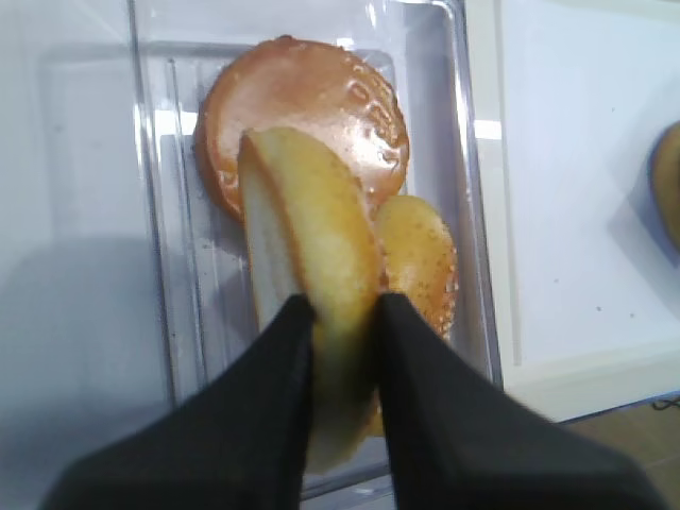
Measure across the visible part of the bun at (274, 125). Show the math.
Actual span: about 9.2 cm
Opposite edges: (195, 133), (400, 114)
Span in pixels = sqrt((400 - 195)^2 + (133 - 114)^2) = 206 px
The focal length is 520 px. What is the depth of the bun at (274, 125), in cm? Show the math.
Depth = focal length * actual span / span in pixels = 520 * 9.2 / 206 = 23.2 cm
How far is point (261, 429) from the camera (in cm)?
6.4
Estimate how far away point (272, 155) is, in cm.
12.6
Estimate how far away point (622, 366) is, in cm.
30.9
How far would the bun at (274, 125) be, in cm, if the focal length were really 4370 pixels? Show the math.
Depth = focal length * actual span / span in pixels = 4370 * 9.2 / 206 = 195.2 cm
